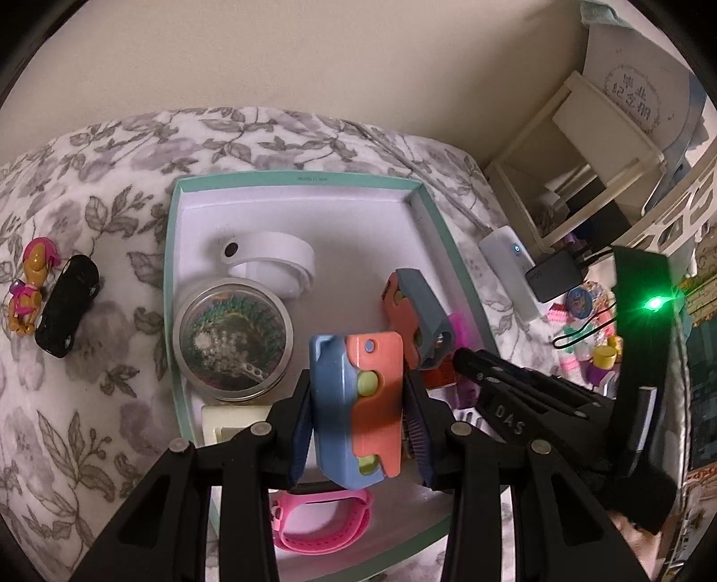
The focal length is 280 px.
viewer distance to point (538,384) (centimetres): 15
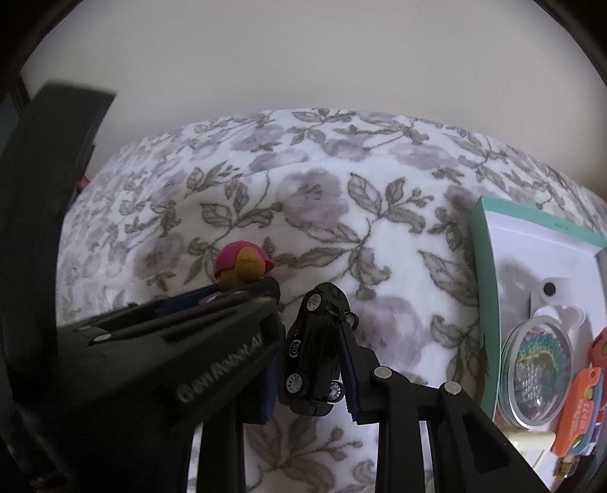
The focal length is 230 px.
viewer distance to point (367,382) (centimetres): 8
